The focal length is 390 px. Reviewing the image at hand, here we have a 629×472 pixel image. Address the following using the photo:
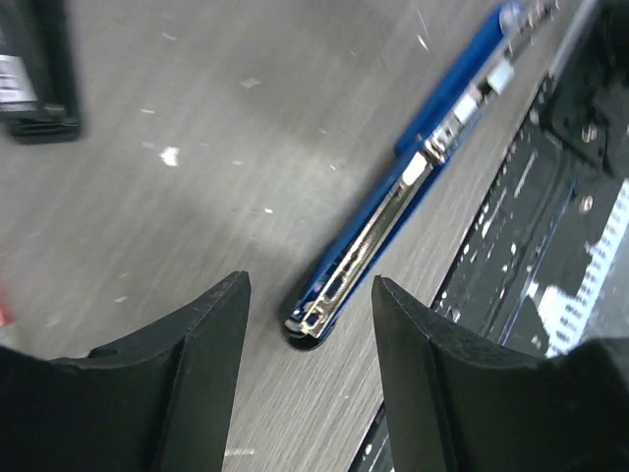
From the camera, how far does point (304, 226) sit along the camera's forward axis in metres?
0.238

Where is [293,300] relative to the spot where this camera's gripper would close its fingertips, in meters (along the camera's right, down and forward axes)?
(-0.011, 0.021, 0.086)

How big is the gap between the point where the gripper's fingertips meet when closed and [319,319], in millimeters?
67

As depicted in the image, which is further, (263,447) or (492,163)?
(492,163)

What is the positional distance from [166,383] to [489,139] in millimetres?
278

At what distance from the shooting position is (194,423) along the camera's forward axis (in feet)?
0.277

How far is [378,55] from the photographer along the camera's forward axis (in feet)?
0.833

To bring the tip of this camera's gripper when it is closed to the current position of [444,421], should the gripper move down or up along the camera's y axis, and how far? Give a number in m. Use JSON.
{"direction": "down", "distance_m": 0.017}

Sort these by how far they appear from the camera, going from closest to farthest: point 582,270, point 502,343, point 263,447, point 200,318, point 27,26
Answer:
point 200,318, point 27,26, point 263,447, point 502,343, point 582,270

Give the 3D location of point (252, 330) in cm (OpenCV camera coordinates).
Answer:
(-3.7, 5.5, 22.8)

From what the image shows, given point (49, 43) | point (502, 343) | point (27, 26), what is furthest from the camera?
point (502, 343)

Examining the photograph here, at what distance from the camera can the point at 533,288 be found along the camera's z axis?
28.6 cm

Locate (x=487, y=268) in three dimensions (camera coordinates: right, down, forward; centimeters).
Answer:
(12.5, 2.2, 27.7)

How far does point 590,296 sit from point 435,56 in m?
0.221

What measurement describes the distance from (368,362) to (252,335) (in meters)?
0.078

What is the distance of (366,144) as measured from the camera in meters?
0.251

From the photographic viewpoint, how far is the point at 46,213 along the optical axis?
19.8 centimetres

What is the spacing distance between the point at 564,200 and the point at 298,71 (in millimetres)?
224

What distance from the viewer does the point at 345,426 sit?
0.804 feet

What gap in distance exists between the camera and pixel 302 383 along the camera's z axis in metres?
0.237

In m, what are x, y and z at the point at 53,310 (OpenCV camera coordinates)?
(-0.136, 0.038, 0.199)

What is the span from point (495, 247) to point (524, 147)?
80 mm

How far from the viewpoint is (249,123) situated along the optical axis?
22.9 cm

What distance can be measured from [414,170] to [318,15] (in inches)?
4.55

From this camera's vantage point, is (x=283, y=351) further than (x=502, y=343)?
No

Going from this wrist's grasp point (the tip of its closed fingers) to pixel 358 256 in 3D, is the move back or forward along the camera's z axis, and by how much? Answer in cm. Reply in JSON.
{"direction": "forward", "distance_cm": 7.0}
